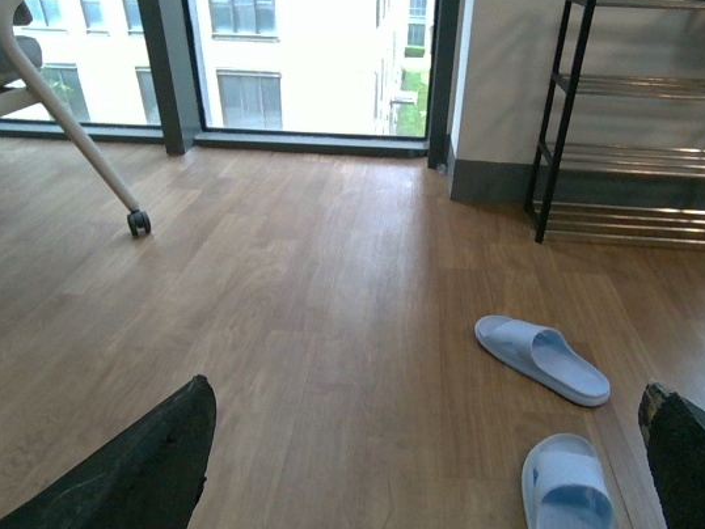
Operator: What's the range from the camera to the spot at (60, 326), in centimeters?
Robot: 93cm
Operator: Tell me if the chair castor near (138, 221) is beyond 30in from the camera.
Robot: yes
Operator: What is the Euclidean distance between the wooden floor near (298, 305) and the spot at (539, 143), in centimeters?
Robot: 74cm
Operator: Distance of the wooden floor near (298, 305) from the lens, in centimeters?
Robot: 98cm
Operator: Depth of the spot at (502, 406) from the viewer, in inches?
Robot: 30in
